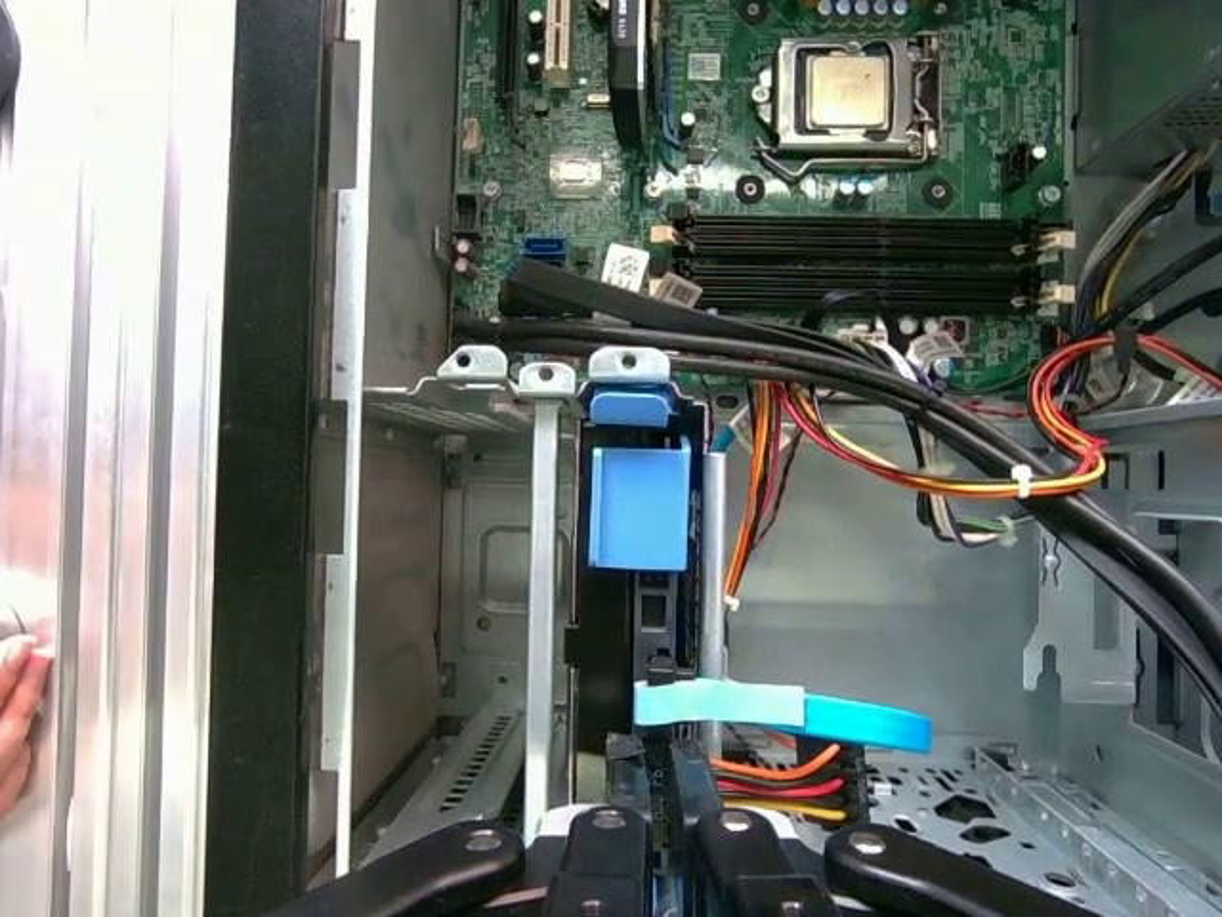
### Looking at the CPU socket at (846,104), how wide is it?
Roughly 7.2 centimeters.

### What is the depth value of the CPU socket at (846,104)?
Roughly 29.8 centimeters.

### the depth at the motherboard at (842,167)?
Roughly 30.2 centimeters.

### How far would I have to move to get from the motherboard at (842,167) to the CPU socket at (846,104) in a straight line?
Roughly 2.4 centimeters.

